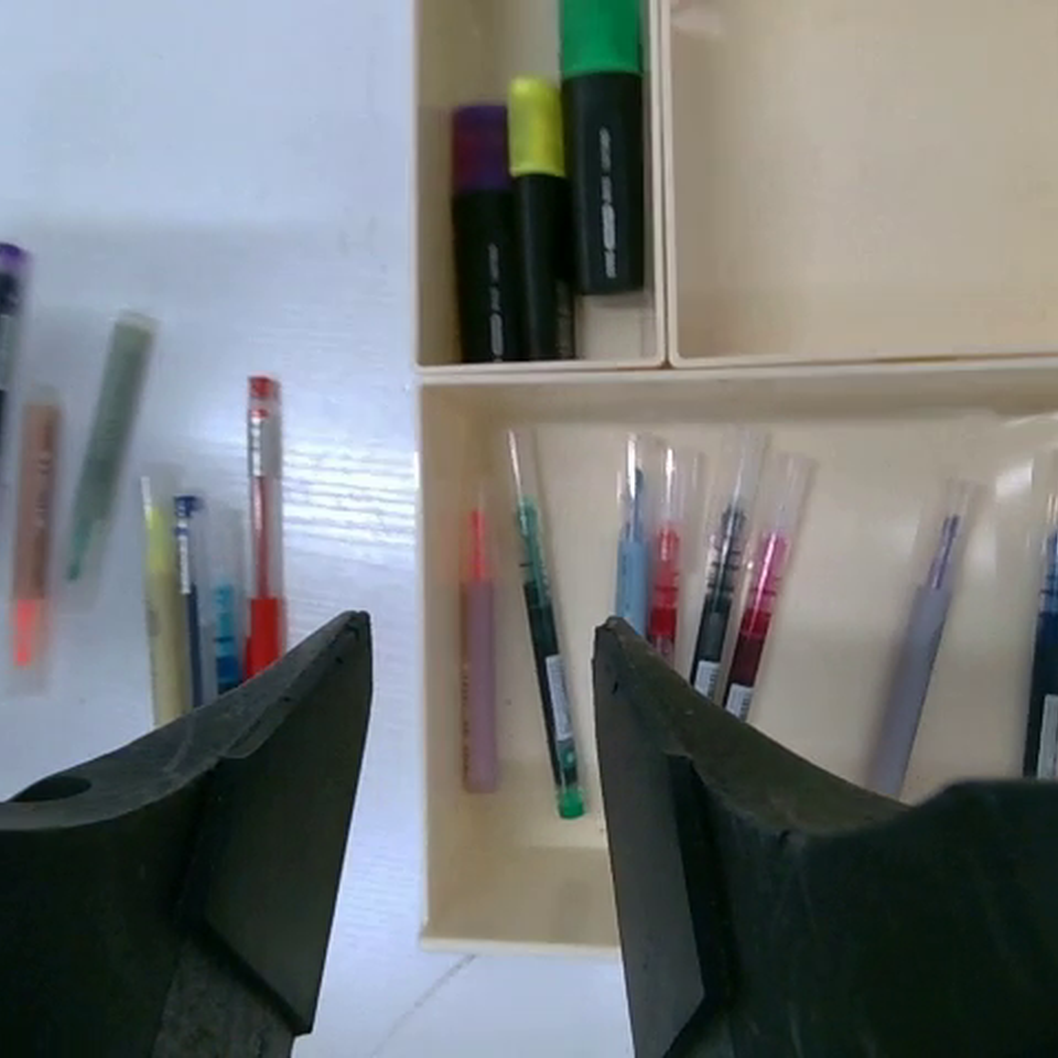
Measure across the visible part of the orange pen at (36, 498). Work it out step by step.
Actual size ≈ 11.0 cm
Edge pixels: (24, 667), (44, 390)
Size in the image = √((44 − 24)² + (667 − 390)²) = 278 px
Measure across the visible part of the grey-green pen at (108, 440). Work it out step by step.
Actual size ≈ 10.6 cm
Edge pixels: (77, 578), (138, 314)
Size in the image = √((138 − 77)² + (578 − 314)²) = 271 px
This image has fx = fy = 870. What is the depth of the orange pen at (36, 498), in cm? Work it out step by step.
Distance from the camera = focal length × actual size ÷ size in the image = 870 × 11.0 ÷ 278 = 34.4 cm
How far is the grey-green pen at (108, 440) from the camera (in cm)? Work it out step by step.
Distance from the camera = focal length × actual size ÷ size in the image = 870 × 10.6 ÷ 271 = 34.0 cm
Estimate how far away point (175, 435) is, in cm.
33.5
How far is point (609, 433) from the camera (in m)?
0.309
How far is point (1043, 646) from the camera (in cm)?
29.2
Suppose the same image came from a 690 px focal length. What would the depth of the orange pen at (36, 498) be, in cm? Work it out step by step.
Distance from the camera = focal length × actual size ÷ size in the image = 690 × 11.0 ÷ 278 = 27.3 cm
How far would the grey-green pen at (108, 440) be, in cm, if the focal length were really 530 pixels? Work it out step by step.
Distance from the camera = focal length × actual size ÷ size in the image = 530 × 10.6 ÷ 271 = 20.7 cm
